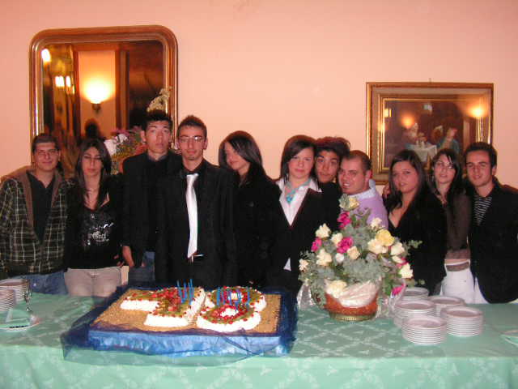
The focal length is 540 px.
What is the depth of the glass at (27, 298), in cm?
272.1
